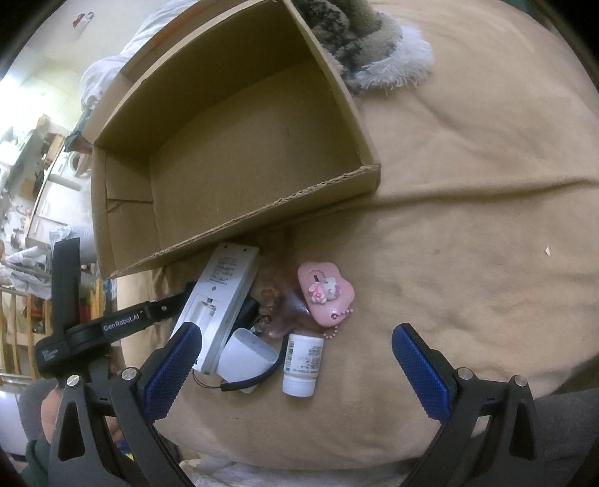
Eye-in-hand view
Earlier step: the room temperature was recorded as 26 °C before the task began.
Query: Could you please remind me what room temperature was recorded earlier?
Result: The recorded room temperature was 26 °C.
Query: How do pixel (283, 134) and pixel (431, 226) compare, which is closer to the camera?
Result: Pixel (431, 226).
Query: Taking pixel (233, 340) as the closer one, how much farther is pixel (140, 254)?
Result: 2.9 inches.
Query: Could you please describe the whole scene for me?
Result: An open, empty cardboard box sits on a tan cloth surface, with a small group of items beside it, including a white remote-like device, a small white bottle and a pink case with a character on it. Black gripper jaws with blue pads reach in from the bottom, and a cluttered room is visible at the left.
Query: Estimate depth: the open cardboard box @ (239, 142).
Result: 8.9 inches.
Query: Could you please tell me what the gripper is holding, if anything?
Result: The gripper does not appear to be holding anything, as its jaws are open.
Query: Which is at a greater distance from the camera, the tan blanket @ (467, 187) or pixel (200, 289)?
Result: Pixel (200, 289).
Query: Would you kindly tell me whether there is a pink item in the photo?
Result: Yes, there is a pink item in the photo.
